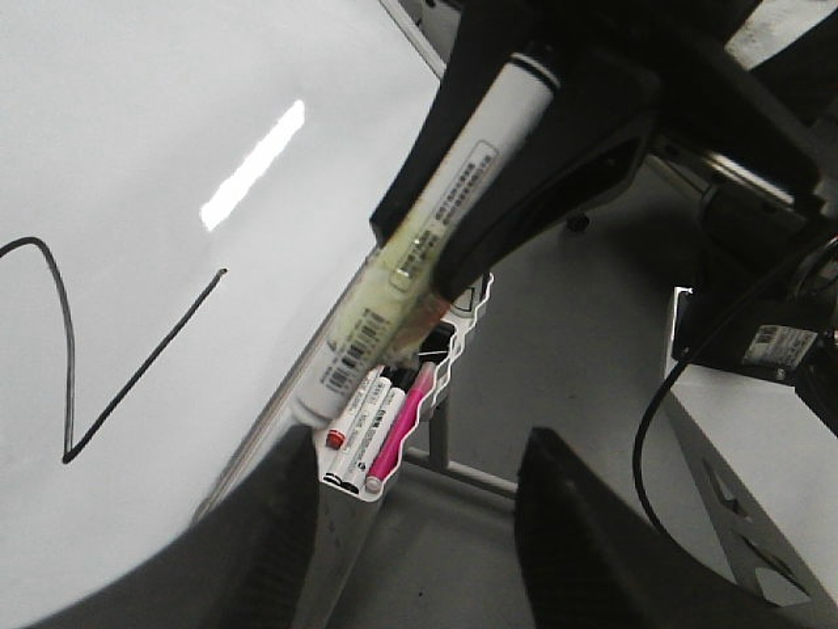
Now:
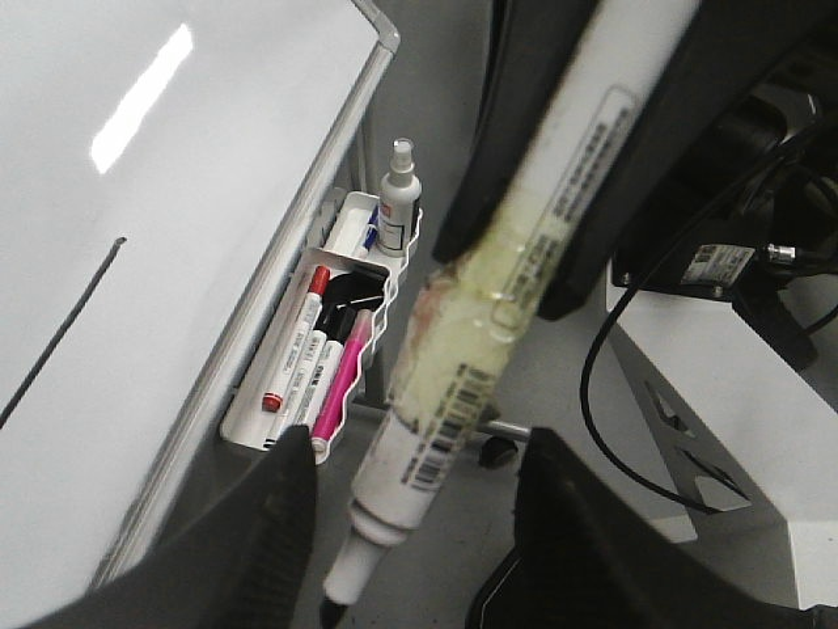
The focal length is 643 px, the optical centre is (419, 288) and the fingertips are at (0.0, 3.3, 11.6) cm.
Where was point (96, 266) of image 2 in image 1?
[200, 290]
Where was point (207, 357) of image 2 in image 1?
[282, 380]
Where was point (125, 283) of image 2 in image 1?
[223, 306]
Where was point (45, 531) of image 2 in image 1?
[130, 511]
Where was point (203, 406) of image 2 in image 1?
[271, 426]
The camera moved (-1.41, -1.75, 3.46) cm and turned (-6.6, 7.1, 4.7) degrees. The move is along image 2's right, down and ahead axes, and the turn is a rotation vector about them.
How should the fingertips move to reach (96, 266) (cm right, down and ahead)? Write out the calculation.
Match in image 1: (200, 290)
Lens distortion: small
Without the rotation = (200, 290) rotated by (6.6, -7.1, -4.7) degrees = (103, 236)
Disparity in y = 236 − 266 = -30 px
Pixels from centre = 236 − 288 = -52 px
Depth = (focal length × move down − pixels from centre × move ahead) / disparity = (643 × (-1.75) − (-52) × 3.46) / (-30) = (-1125.25 − (-179.92)) / (-30) = -945.33 / (-30) = 31.5 cm
Right of the camera = (x − centre x) × depth / focal length = (96 − 419) × 31.5 / 643 = -15.8 cm
Down from the camera = (y − centre y) × depth / focal length = (266 − 288) × 31.5 / 643 = -1.1 cm
From the fingertips = (right, down, depth) − fingertips = (-15.8, -1.1, 31.5) − (0.0, 3.3, 11.6) = (-15.8, -4.4, 19.9) cm
Is that point where the fingertips would close? no
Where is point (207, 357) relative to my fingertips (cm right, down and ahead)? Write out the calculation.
Match in image 1: (282, 380)
Lens distortion: small
Without the rotation = (282, 380) rotated by (6.6, -7.1, -4.7) degrees = (203, 322)
Disparity in y = 322 − 357 = -35 px
Pixels from centre = 322 − 288 = 34 px
Depth = (focal length × move down − pixels from centre × move ahead) / disparity = (643 × (-1.75) − 34 × 3.46) / (-35) = (-1125.25 − 117.64) / (-35) = -1242.89 / (-35) = 35.5 cm
Right of the camera = (x − centre x) × depth / focal length = (207 − 419) × 35.5 / 643 = -11.7 cm
Down from the camera = (y − centre y) × depth / focal length = (357 − 288) × 35.5 / 643 = 3.8 cm
From the fingertips = (right, down, depth) − fingertips = (-11.7, 3.8, 35.5) − (0.0, 3.3, 11.6) = (-11.7, 0.5, 23.9) cm
Is that point where the fingertips would close? no
